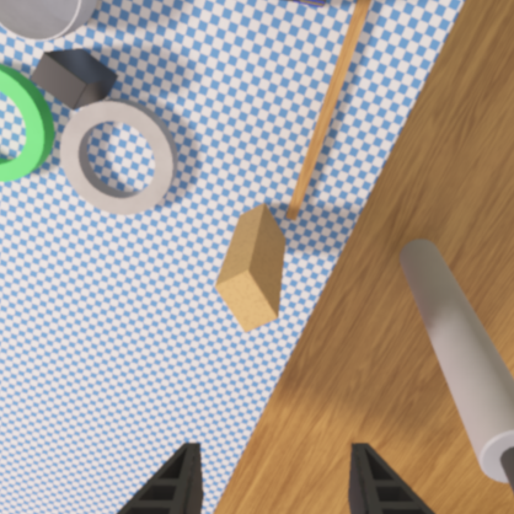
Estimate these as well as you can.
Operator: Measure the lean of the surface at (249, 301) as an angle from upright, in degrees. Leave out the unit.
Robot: 90
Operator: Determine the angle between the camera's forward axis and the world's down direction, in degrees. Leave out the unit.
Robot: 24
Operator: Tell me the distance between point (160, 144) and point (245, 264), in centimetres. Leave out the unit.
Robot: 17
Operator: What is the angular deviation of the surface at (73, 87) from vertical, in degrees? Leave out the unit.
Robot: 90
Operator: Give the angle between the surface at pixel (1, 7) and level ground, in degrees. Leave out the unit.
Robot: 85
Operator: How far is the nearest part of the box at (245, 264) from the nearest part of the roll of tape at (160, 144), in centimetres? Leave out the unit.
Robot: 8
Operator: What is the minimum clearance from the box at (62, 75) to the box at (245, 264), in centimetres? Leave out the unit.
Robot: 17
